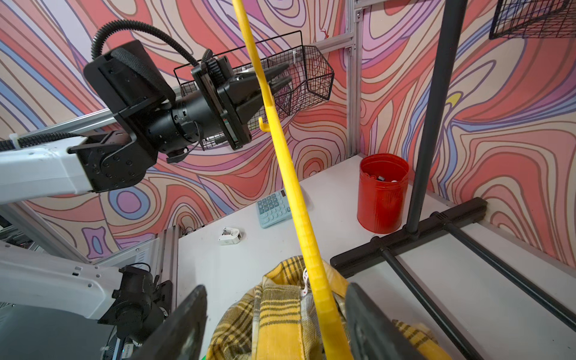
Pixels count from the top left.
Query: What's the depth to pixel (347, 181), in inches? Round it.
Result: ~27 in.
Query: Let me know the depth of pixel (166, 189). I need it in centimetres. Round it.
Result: ~64 cm.
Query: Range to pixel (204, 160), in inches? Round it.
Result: ~25 in.
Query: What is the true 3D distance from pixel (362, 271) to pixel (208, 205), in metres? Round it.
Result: ~0.52 m.
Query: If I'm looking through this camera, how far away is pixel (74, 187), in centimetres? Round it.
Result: ~23 cm.
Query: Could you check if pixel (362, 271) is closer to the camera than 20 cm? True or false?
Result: False.
